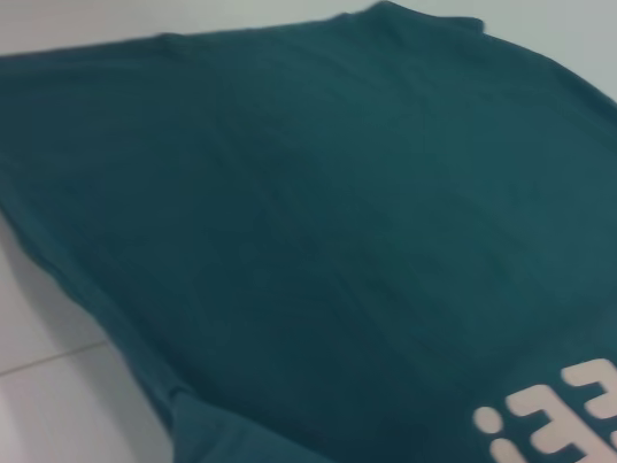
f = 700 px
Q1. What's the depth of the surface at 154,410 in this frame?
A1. 12.7 in

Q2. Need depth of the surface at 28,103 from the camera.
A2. 20.5 in

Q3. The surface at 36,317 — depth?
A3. 14.3 in

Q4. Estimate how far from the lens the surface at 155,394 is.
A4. 13.0 in

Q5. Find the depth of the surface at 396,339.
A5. 14.8 in

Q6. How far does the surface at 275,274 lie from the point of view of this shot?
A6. 16.0 in

